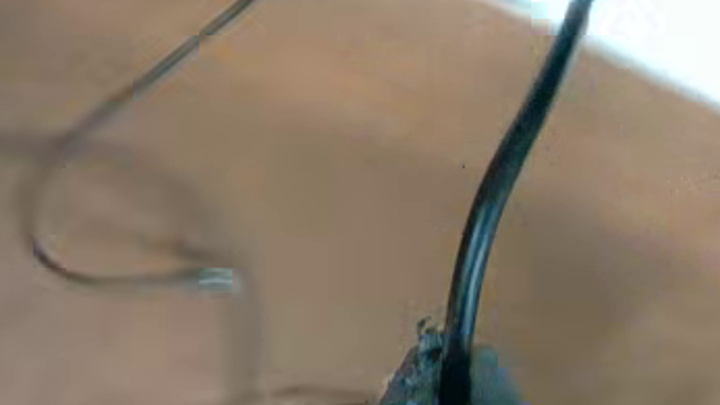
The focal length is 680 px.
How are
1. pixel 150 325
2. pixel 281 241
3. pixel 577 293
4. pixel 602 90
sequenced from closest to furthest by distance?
pixel 150 325, pixel 281 241, pixel 577 293, pixel 602 90

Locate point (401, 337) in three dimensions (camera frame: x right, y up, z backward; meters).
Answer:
(0.028, -0.087, -0.447)

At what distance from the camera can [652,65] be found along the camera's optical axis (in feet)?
1.76

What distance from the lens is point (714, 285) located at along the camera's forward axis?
0.53 meters

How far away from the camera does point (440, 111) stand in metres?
0.48

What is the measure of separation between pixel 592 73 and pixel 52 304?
0.41m

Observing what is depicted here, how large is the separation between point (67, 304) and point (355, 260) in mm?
163

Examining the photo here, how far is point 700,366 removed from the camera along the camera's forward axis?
51.1cm

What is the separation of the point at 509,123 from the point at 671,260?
6.96 inches

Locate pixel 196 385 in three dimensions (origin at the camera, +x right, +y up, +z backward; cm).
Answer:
(-9.1, -10.3, -41.1)

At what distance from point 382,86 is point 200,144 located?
0.13 m

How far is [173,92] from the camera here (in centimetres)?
43.0

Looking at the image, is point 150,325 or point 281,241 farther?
point 281,241

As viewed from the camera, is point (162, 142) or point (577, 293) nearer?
point (162, 142)

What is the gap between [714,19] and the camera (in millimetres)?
451

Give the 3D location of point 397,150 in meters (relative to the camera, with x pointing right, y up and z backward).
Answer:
(0.026, 0.036, -0.466)

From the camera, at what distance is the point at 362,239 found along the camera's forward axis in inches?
17.71

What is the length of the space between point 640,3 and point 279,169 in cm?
28.5

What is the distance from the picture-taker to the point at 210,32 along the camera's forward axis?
442mm

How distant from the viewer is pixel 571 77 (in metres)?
0.52

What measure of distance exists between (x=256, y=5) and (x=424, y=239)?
0.631ft

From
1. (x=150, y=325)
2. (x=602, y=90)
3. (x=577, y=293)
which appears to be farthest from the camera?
(x=602, y=90)

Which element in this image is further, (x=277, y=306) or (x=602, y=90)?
(x=602, y=90)
